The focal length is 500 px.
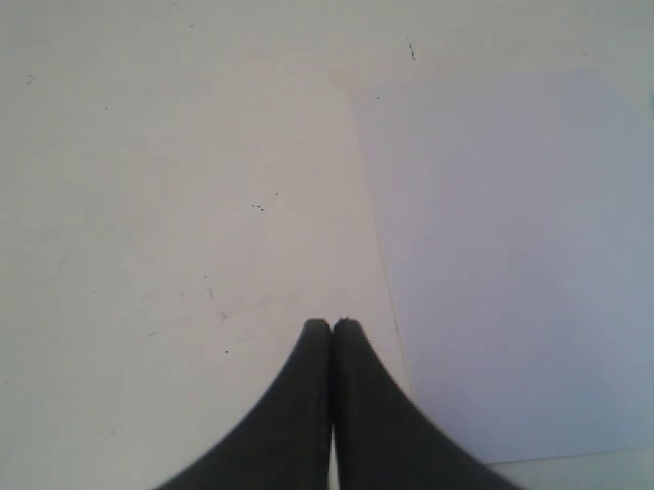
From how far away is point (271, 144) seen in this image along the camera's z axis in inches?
13.88

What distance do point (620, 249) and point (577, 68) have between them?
19.9 cm

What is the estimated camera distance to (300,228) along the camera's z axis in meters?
0.30

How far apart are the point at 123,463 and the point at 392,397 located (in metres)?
0.17

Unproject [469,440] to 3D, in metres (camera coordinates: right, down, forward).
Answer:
(0.060, 0.091, 0.212)

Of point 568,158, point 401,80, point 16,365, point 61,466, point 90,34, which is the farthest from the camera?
point 90,34

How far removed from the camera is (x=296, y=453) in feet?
0.22

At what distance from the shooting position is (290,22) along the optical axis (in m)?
0.48

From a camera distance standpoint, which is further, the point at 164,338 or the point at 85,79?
the point at 85,79

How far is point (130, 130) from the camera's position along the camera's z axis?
36.3 cm

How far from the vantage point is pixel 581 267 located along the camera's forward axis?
0.28m

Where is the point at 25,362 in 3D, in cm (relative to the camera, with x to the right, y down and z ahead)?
(-14.0, 6.6, 23.7)

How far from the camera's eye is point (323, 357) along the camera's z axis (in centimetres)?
9.5

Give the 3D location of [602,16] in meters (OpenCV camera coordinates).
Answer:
(0.265, -0.196, 0.485)

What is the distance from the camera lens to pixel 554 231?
0.29 meters

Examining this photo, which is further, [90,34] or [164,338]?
[90,34]

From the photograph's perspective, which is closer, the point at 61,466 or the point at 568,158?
the point at 61,466

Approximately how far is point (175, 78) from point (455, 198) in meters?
0.25

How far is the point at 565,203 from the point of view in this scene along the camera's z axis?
1.018ft

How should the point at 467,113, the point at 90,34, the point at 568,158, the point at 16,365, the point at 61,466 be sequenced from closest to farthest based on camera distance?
the point at 61,466 < the point at 16,365 < the point at 568,158 < the point at 467,113 < the point at 90,34

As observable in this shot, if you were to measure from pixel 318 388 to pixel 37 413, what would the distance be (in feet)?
0.63

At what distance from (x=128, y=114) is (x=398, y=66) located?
21.8 centimetres

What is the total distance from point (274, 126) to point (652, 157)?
26.0cm
